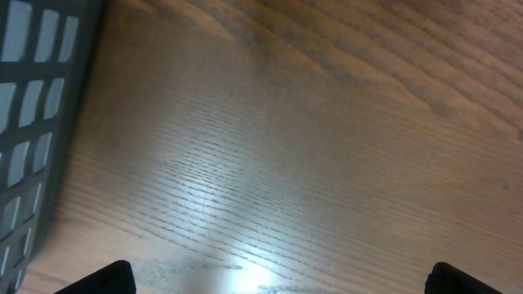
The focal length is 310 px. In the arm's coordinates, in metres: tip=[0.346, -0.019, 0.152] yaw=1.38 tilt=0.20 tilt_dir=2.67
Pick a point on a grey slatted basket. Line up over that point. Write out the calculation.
Grey slatted basket: at (33, 33)
Where the gripper would land: (266, 160)
Gap right in the image ≈ -0.110 m
Gap up in the image ≈ 0.082 m
Image right, in the arm's axes = (cos(yaw), sin(yaw)) = (cos(1.38), sin(1.38)) = (0.190, 0.982)
Image up, in the arm's axes = (-sin(yaw), cos(yaw)) = (-0.982, 0.190)
Move = gap right × image right + gap up × image up = -0.110 × (0.190, 0.982) + 0.082 × (-0.982, 0.190) = (-0.101, -0.092) m
Goal = tip + move = (0.346, -0.019) + (-0.101, -0.092) = (0.245, -0.111) m
Distance to move = √((-0.101)² + (-0.092)²) = 0.137 m
Lined up to begin with (within 0.02 m)? 0.137 ≥ 0.02, so no
